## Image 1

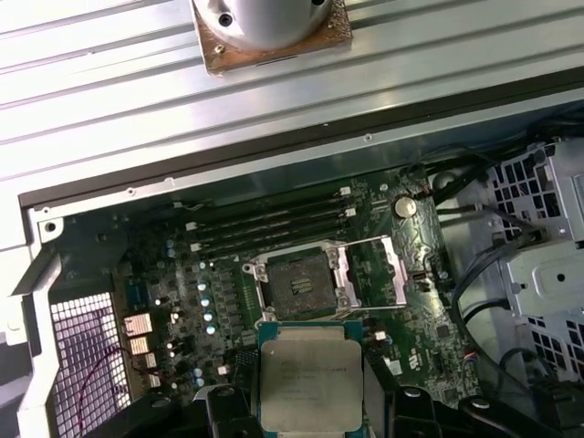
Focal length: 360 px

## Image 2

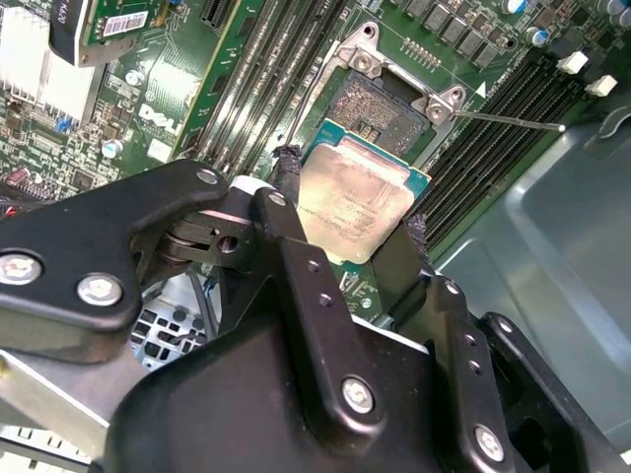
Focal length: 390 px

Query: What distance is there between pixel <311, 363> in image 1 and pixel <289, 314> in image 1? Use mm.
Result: 192
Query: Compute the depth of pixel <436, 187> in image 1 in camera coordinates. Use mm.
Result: 367
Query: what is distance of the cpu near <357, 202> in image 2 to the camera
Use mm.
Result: 143
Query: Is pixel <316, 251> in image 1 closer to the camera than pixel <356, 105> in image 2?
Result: no
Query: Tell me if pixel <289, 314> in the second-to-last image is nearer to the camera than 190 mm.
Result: no
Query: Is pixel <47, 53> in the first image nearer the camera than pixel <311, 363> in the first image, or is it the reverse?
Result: pixel <311, 363> in the first image
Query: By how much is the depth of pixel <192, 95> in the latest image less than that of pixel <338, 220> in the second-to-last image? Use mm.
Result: 138
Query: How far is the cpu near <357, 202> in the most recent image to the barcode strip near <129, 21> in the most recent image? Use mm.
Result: 114
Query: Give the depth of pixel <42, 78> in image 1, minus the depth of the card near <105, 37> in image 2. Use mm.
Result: 246
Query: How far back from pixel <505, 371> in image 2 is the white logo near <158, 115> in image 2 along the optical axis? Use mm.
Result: 112
